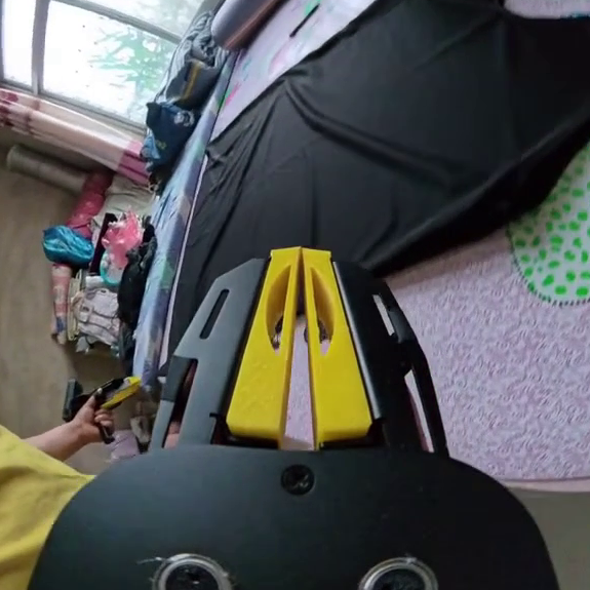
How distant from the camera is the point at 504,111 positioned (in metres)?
0.18

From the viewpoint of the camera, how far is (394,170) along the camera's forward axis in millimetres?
282

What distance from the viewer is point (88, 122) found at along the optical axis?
1.92 m

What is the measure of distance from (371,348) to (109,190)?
3.12 meters

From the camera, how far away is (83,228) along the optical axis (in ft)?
7.36

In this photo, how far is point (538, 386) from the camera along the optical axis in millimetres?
151

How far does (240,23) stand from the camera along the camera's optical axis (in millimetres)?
960

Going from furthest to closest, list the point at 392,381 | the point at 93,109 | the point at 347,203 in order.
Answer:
the point at 93,109, the point at 347,203, the point at 392,381

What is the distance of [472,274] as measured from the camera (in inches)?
8.07

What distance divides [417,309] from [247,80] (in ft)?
3.48

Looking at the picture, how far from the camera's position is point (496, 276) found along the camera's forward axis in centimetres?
18.9

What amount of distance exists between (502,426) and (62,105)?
338.7cm

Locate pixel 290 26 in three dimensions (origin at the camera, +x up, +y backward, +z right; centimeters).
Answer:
(87.8, -68.7, -1.5)

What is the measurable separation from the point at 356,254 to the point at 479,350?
0.530ft

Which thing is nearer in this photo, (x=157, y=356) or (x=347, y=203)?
(x=347, y=203)

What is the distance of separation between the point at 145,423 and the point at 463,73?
3.21 metres

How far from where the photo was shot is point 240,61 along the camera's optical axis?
1.09 m

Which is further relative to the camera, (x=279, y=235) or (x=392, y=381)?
(x=279, y=235)

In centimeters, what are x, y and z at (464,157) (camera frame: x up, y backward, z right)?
(12.1, -21.6, 15.6)

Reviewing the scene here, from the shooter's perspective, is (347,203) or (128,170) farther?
(128,170)

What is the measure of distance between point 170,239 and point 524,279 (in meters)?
0.99

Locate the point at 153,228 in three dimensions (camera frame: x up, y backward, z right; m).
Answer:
(0.313, -1.299, -0.702)

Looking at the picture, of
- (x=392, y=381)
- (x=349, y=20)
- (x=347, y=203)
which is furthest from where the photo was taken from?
(x=349, y=20)
